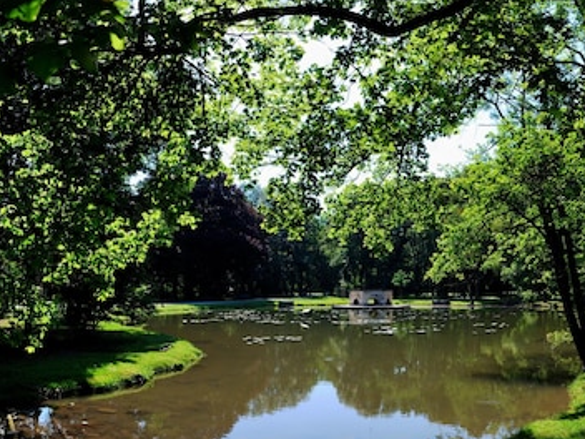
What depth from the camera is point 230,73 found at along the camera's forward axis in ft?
31.3

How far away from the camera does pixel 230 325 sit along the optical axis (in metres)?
44.7

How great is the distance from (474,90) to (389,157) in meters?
2.39

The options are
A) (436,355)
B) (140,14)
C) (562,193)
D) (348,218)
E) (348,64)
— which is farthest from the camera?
(436,355)

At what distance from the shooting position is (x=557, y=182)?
57.5 ft

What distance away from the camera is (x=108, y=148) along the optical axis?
801 centimetres

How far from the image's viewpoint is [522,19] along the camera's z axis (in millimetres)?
9487

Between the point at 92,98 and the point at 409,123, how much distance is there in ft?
14.9

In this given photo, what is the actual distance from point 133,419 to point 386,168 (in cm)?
1021

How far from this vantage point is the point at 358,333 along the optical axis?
39.0 meters

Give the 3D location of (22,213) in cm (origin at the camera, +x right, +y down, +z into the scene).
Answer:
(-342, -8, 864)

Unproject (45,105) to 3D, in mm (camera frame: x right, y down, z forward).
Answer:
(-2632, -1228, 7233)

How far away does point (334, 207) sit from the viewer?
477 inches

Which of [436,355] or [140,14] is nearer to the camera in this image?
[140,14]

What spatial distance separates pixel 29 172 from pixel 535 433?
1058 cm

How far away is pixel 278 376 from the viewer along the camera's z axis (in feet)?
82.1

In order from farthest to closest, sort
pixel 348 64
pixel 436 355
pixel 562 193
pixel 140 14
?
1. pixel 436 355
2. pixel 562 193
3. pixel 348 64
4. pixel 140 14

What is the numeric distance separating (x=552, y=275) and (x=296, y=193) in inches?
563

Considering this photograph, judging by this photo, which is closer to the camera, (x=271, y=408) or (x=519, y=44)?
(x=519, y=44)

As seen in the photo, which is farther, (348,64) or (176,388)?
(176,388)

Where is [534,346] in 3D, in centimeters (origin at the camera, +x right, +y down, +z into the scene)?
(1159, 612, 2954)

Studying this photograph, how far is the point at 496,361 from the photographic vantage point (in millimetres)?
25781

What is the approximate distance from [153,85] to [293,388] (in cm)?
1635
